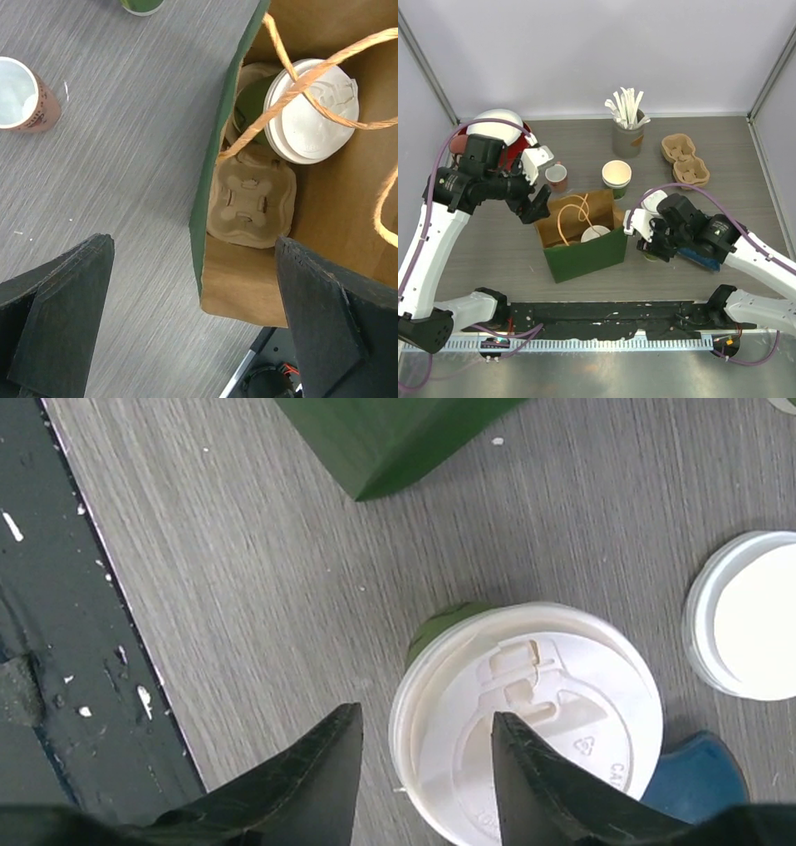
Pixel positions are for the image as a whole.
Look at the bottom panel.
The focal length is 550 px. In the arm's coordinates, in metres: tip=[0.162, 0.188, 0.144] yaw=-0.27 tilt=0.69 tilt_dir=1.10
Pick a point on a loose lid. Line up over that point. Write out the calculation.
Loose lid: at (777, 616)
Going straight down, the gripper lands at: (416, 704)
Offset right in the picture: about 0.197 m
Offset up in the picture: about 0.014 m
Picture right, in the arm's axes = (cos(yaw), sin(yaw)) = (cos(-0.27), sin(-0.27)) = (0.964, -0.267)
Picture up, in the arm's axes = (-sin(yaw), cos(yaw)) = (0.267, 0.964)
Move = offset right * picture right + offset up * picture up = 0.197 * (0.964, -0.267) + 0.014 * (0.267, 0.964) = (0.194, -0.039) m
New position = tip + move = (0.162, 0.188) + (0.194, -0.039) = (0.356, 0.149) m
Distance to move = sqrt(0.194^2 + (-0.039)^2) = 0.198 m
Lined up to begin with (within 0.02 m)? 0.198 >= 0.02, so no
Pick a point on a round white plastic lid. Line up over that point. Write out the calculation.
Round white plastic lid: at (585, 698)
Going straight down, the gripper lands at: (416, 704)
Offset right in the picture: about 0.052 m
Offset up in the picture: about 0.002 m
Picture right, in the arm's axes = (cos(yaw), sin(yaw)) = (cos(-0.27), sin(-0.27)) = (0.964, -0.267)
Picture up, in the arm's axes = (-sin(yaw), cos(yaw)) = (0.267, 0.964)
Move = offset right * picture right + offset up * picture up = 0.052 * (0.964, -0.267) + 0.002 * (0.267, 0.964) = (0.051, -0.012) m
New position = tip + move = (0.162, 0.188) + (0.051, -0.012) = (0.213, 0.176) m
Distance to move = sqrt(0.051^2 + (-0.012)^2) = 0.052 m
Lined up to begin with (within 0.02 m)? 0.052 >= 0.02, so no
